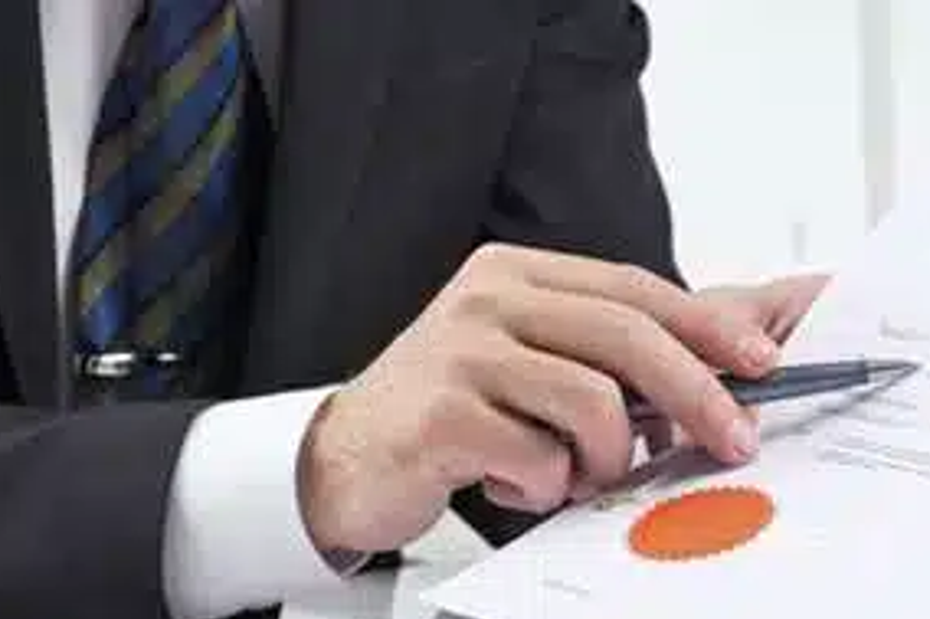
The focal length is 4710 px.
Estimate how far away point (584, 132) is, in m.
2.029
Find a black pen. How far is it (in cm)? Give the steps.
Pixel: (797, 381)
Edge pixels: (627, 407), (918, 365)
Size in the image = √((918 - 627)² + (407 - 365)²) = 294 px
Physical size ≈ 9.6 cm
Distance = focal length · physical size / size in the image = 4710 · 9.6 / 294 = 153.8 cm
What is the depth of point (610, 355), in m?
1.542
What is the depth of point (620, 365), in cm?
154.1
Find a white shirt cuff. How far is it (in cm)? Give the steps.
Pixel: (243, 512)
Edge pixels: (221, 617), (270, 394)
Size in the image = √((270 - 221)² + (617 - 394)²) = 228 px
Physical size ≈ 7.8 cm
Distance = focal length · physical size / size in the image = 4710 · 7.8 / 228 = 161.1 cm
